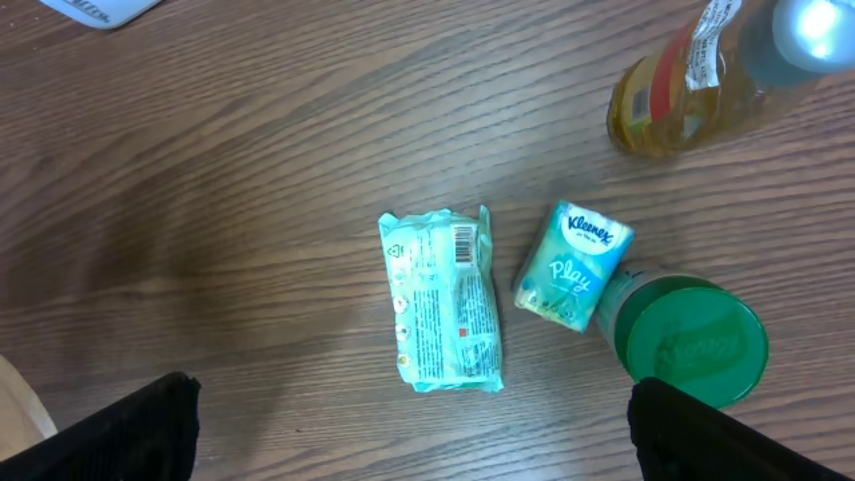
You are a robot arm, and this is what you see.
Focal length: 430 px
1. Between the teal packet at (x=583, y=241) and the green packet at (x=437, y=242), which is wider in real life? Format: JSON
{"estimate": "green packet"}
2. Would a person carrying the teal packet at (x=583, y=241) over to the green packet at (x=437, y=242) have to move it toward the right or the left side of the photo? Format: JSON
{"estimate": "left"}
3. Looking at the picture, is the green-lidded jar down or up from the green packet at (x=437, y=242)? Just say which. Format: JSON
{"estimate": "down"}
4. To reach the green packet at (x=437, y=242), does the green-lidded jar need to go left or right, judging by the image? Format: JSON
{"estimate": "left"}
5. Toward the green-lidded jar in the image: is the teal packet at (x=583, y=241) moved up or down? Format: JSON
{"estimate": "down"}
